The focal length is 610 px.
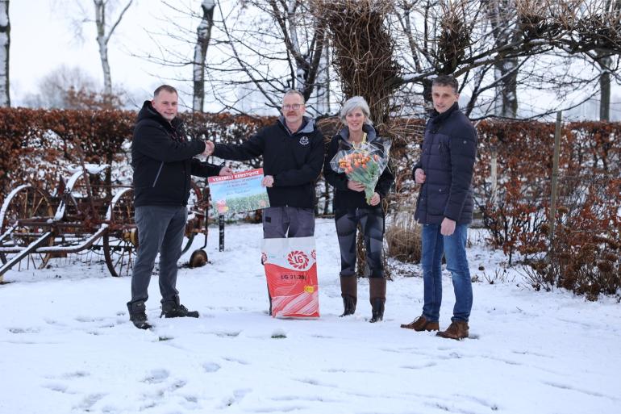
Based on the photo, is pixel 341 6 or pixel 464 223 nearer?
pixel 464 223

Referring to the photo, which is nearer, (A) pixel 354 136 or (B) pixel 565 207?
(A) pixel 354 136

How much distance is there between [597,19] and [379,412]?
4.18 metres

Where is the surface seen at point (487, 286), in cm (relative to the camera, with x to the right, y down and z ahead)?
(184, 83, 633)

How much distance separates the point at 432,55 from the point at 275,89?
2.55m

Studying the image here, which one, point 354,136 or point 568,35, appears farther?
point 568,35

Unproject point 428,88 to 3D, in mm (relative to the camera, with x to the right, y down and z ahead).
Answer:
(1313, -1318, 6754)

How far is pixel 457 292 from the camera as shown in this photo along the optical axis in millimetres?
4164

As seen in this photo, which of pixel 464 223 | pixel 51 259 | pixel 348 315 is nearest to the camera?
pixel 464 223

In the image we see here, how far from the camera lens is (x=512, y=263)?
7395 millimetres

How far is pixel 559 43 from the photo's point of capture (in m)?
5.61

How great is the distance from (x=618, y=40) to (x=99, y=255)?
6.56 m

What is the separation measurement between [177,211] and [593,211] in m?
4.93

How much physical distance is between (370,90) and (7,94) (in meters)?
9.87

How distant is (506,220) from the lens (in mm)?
7797

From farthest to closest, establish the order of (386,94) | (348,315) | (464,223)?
(386,94) → (348,315) → (464,223)

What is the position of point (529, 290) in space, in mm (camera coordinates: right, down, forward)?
(2175, 833, 6035)

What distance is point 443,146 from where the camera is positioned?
4059 millimetres

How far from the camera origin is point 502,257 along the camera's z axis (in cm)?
780

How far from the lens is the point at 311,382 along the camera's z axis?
10.7ft

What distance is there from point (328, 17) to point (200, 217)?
3.38 m

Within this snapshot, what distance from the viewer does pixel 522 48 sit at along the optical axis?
5.82 m

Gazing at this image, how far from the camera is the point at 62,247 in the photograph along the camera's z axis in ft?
21.7
